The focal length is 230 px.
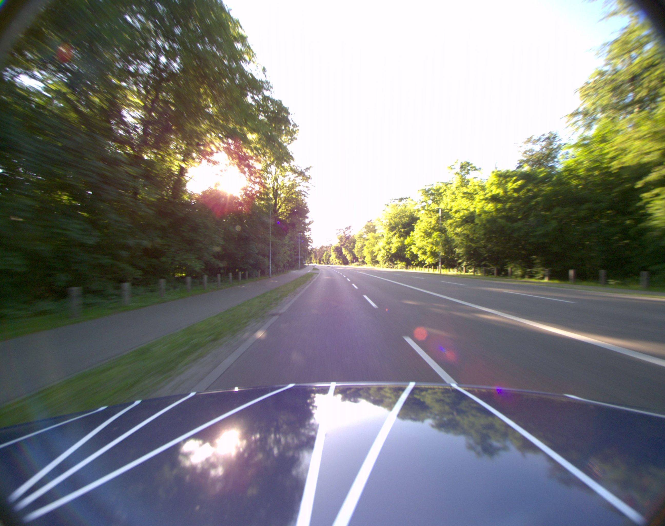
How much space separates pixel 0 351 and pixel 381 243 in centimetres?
5714

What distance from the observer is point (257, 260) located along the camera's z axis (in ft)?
67.8

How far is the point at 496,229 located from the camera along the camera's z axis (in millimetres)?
16939

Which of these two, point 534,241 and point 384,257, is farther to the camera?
point 384,257

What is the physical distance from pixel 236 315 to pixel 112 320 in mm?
3639

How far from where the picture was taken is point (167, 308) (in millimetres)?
8793

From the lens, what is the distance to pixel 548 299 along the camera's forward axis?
29.3 feet

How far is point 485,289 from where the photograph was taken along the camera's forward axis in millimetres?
12082

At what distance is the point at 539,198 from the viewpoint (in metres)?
16.4

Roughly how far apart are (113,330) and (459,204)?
91.1 feet

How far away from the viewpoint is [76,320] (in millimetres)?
6534

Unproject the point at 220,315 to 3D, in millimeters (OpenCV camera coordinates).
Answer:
(-3733, 1644, 7688)

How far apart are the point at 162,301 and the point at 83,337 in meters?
4.42

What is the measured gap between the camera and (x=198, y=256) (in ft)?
41.1

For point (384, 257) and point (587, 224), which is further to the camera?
point (384, 257)

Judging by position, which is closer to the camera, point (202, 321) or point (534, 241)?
point (202, 321)

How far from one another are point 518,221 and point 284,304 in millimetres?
18145

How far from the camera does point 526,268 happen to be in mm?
18164

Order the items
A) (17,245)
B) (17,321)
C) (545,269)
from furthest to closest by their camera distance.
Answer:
1. (545,269)
2. (17,321)
3. (17,245)

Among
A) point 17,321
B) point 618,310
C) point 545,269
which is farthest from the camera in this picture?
point 545,269

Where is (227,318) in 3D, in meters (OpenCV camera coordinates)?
(-3.26, 1.62, 7.17)

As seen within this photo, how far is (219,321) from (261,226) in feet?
47.7

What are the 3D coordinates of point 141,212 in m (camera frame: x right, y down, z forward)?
(-7.73, -2.14, 9.38)
